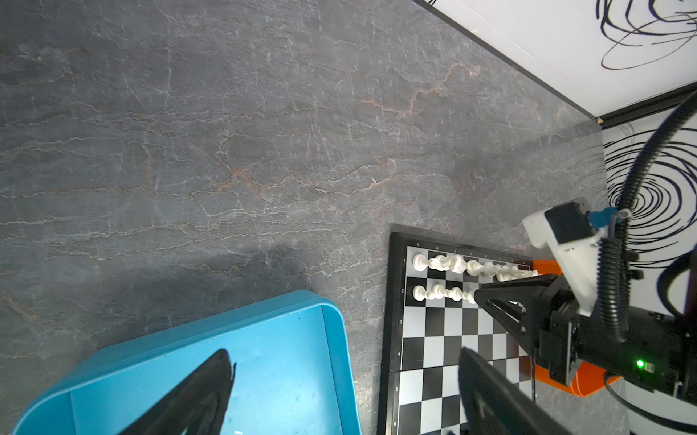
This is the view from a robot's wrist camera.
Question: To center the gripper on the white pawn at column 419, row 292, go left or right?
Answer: right

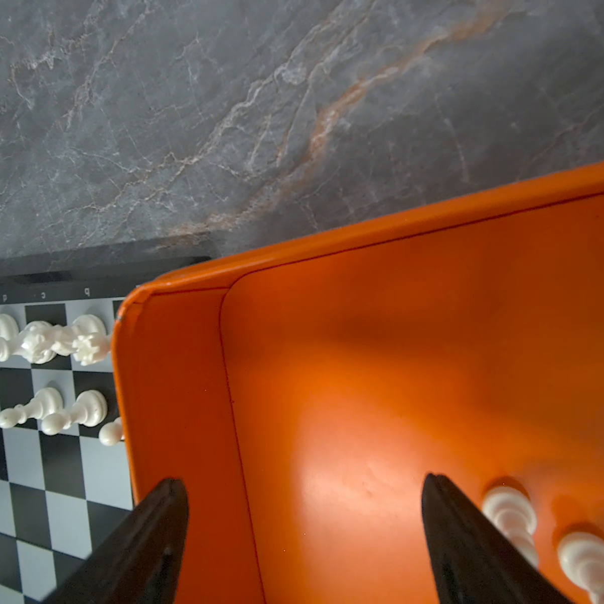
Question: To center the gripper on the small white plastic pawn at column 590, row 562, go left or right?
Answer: right

